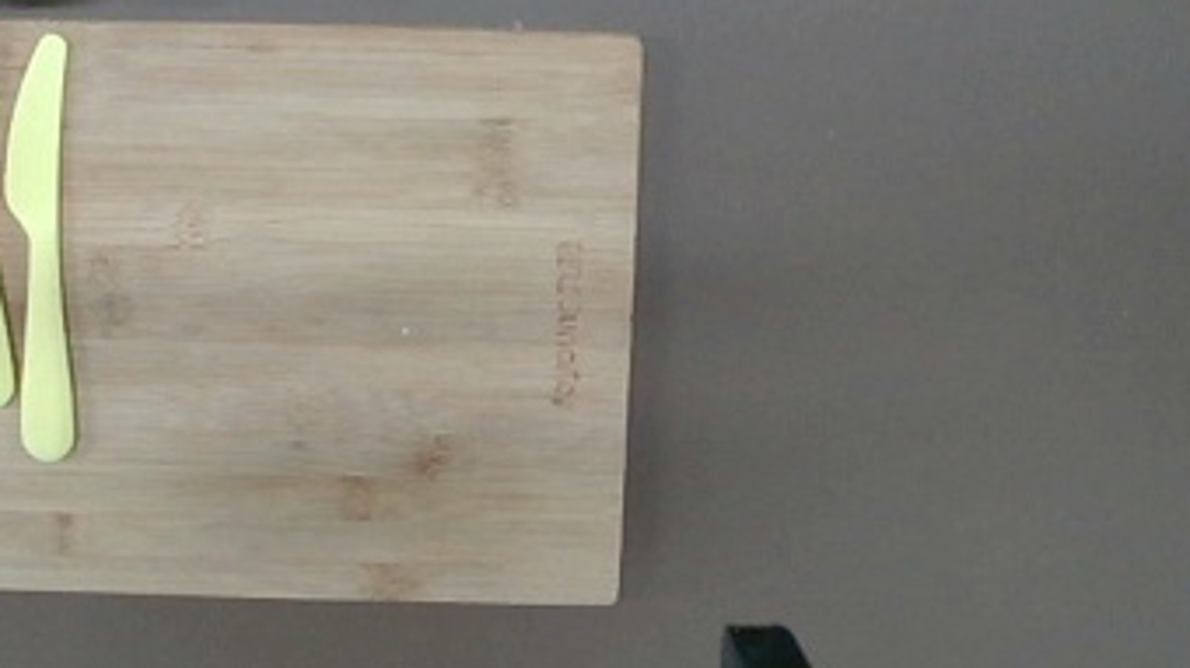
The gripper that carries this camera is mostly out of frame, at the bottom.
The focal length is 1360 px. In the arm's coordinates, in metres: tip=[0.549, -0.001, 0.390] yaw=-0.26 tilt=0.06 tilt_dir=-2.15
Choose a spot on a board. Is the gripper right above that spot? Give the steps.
Board: pixel (299, 309)
Going straight down, the gripper lands at: (402, 161)
Offset right in the picture: about -0.043 m
Offset up in the picture: about -0.060 m
Picture right, in the arm's axes = (cos(yaw), sin(yaw)) = (cos(-0.26), sin(-0.26)) = (0.966, -0.257)
Picture up, in the arm's axes = (-sin(yaw), cos(yaw)) = (0.257, 0.966)
Move = offset right * picture right + offset up * picture up = -0.043 * (0.966, -0.257) + (-0.060) * (0.257, 0.966) = (-0.057, -0.047) m
Goal = tip + move = (0.549, -0.001) + (-0.057, -0.047) = (0.492, -0.048) m
Length of the move = sqrt((-0.057)^2 + (-0.047)^2) = 0.074 m
Lined up (within 0.02 m)? 0.074 >= 0.02, so no
